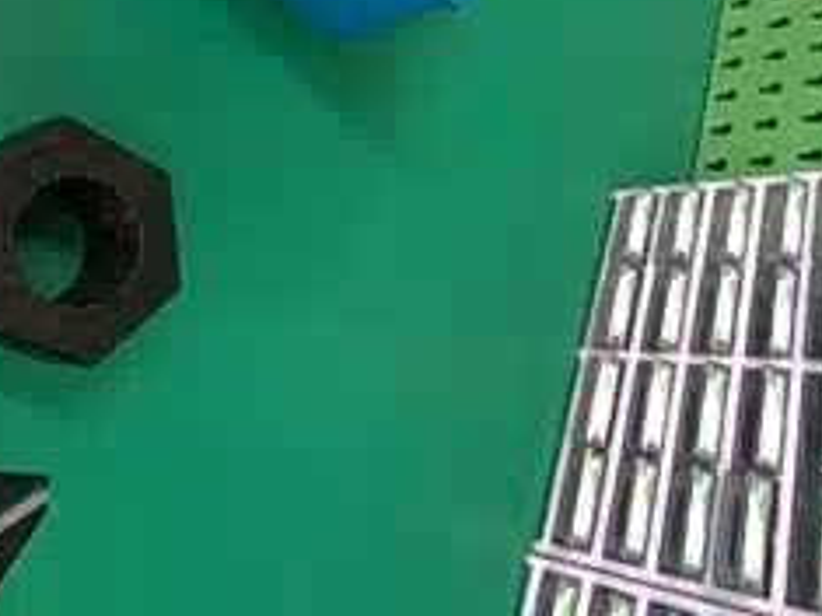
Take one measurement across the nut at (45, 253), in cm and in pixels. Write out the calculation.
Physical size ≈ 9.0 cm
Endpoints: (45, 120), (45, 358)
Size in pixels = 358 - 120 = 238 px
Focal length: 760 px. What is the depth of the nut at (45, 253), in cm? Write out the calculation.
Depth = focal length × physical size / size in pixels = 760 × 9.0 / 238 = 28.7 cm
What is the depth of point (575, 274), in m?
0.655
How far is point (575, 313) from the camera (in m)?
0.649
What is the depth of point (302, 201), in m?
0.437
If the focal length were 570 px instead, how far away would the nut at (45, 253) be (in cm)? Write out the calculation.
Depth = focal length × physical size / size in pixels = 570 × 9.0 / 238 = 21.6 cm
